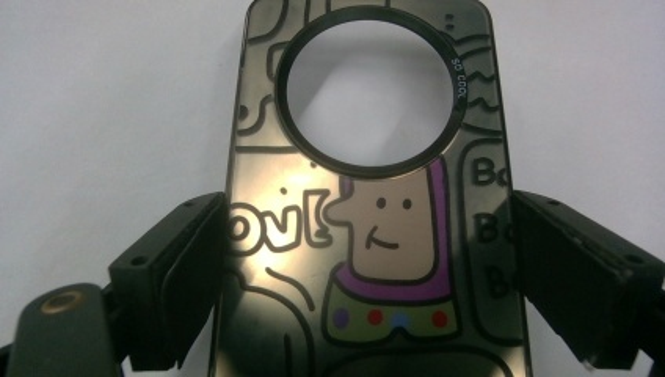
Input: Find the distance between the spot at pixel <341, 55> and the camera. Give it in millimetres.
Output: 132 millimetres
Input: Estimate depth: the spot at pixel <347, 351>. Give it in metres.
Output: 0.08 metres
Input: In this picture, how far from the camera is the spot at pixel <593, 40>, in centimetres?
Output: 14 centimetres
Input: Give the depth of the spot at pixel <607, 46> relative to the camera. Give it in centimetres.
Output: 14 centimetres
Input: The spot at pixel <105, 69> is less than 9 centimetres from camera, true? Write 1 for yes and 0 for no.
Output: 0
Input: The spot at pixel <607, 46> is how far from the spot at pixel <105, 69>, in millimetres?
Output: 197 millimetres
